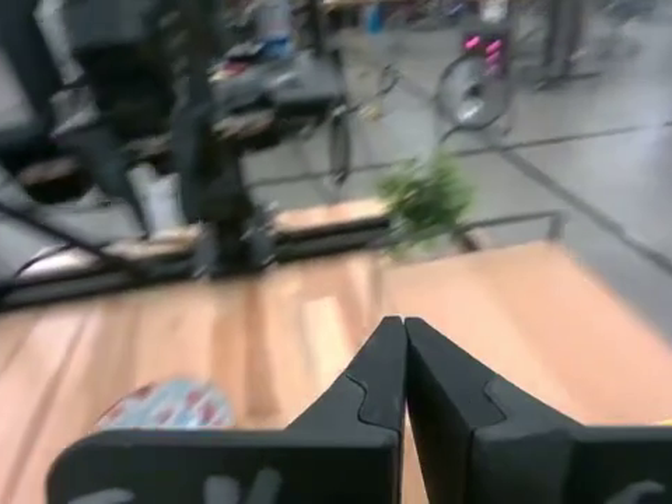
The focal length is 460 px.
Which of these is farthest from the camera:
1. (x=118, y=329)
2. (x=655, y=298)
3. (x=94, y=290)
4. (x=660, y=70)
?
(x=660, y=70)

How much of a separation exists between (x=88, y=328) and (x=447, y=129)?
3448 mm

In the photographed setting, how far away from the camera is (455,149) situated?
10.974 feet

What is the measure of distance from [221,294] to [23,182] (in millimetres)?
404

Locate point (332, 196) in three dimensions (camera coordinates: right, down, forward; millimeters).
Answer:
(-16, -313, 2600)

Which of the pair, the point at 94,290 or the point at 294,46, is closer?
the point at 94,290

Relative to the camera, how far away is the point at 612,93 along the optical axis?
421.6 centimetres

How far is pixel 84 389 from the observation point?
0.56 metres

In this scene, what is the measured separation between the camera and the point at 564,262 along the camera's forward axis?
439 millimetres

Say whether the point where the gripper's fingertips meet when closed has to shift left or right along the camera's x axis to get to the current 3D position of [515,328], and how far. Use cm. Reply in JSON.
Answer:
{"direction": "right", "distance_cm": 13.3}

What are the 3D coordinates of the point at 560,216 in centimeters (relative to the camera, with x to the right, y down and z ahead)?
(124.4, -19.7, 245.1)

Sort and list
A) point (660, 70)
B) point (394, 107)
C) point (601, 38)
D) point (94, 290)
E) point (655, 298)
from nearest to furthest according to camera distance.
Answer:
point (94, 290) → point (655, 298) → point (394, 107) → point (660, 70) → point (601, 38)

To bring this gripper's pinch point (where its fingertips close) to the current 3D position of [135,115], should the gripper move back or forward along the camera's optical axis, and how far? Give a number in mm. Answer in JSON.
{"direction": "forward", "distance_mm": 200}

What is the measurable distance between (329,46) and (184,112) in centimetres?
125.3

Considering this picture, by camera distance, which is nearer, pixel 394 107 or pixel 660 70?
pixel 394 107

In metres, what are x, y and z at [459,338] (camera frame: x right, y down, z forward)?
(0.101, 0.070, 0.366)

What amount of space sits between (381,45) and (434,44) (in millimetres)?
628

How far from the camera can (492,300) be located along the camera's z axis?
40.3cm

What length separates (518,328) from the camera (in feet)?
1.21

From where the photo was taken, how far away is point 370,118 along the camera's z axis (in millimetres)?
4044

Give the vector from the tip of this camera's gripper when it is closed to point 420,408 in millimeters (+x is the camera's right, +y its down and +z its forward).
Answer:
(0, 10, -23)

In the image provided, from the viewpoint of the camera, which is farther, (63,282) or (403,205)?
(63,282)

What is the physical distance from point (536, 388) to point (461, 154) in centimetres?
317.3

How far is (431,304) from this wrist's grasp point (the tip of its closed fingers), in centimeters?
30.6

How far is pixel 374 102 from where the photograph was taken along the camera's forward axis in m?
4.34

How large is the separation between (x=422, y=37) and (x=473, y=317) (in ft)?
19.39

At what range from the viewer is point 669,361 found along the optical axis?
32.4cm
